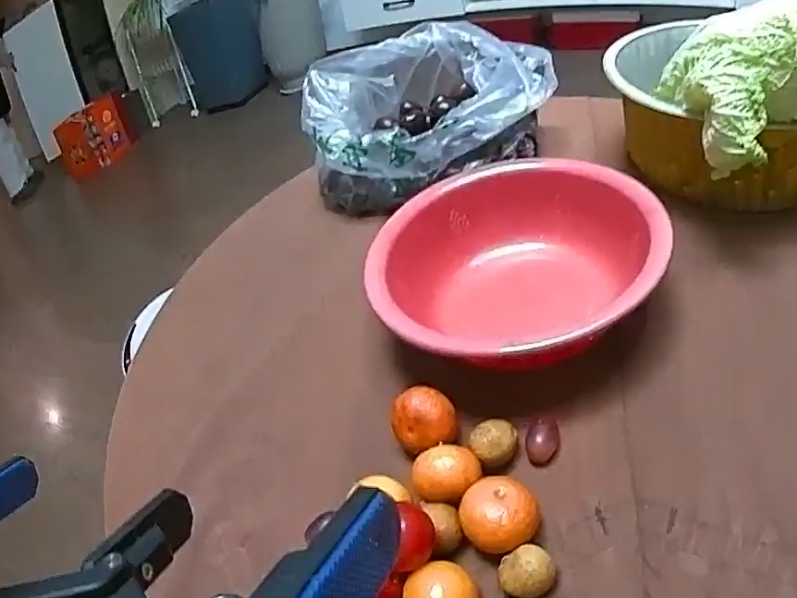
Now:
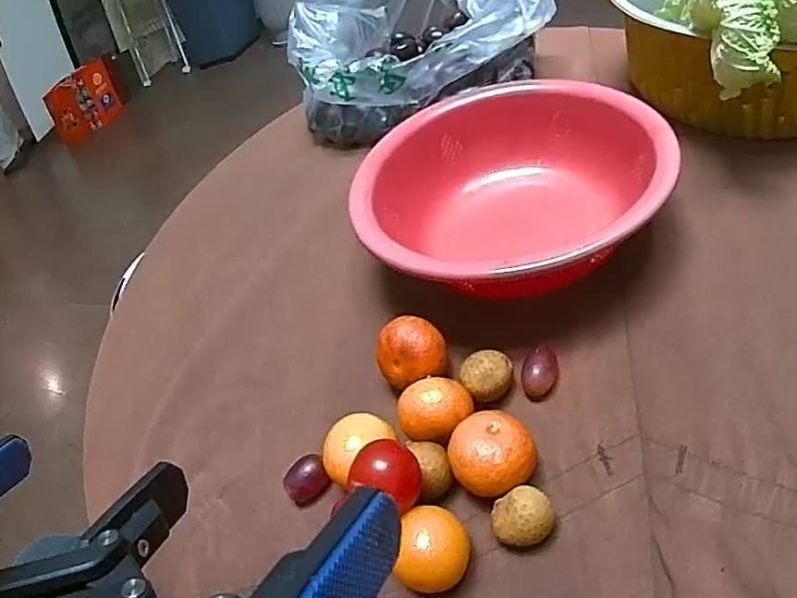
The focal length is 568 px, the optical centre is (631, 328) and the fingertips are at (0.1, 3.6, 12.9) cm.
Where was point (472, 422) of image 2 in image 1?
[481, 487]
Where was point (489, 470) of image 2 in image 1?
[497, 530]
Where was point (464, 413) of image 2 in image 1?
[473, 478]
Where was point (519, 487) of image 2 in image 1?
[524, 545]
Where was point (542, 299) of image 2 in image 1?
[544, 371]
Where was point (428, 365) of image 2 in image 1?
[440, 432]
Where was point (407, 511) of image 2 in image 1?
[422, 565]
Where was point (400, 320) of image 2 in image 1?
[414, 390]
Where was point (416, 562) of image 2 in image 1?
out of view
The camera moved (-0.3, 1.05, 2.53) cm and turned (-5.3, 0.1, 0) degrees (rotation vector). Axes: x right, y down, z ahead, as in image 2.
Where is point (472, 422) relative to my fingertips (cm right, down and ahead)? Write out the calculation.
Match in image 1: (481, 487)
Lens distortion: too large to triangulate
Depth by eye ≈ 23.7 cm
Right of the camera ≈ -6.9 cm
Down from the camera ≈ 4.1 cm
From the fingertips = (right, down, depth) − fingertips = (-6.9, 4.1, 23.7) − (0.1, 3.6, 12.9) = (-7.0, 0.5, 10.8) cm
Is that point where the fingertips would close? no
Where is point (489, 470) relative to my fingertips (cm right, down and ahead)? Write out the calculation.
Match in image 1: (497, 530)
Lens distortion: too large to triangulate
Depth by eye ≈ 22.5 cm
Right of the camera ≈ -5.9 cm
Down from the camera ≈ 5.9 cm
From the fingertips = (right, down, depth) − fingertips = (-5.9, 5.9, 22.5) − (0.1, 3.6, 12.9) = (-6.0, 2.3, 9.6) cm
Is that point where the fingertips would close? no
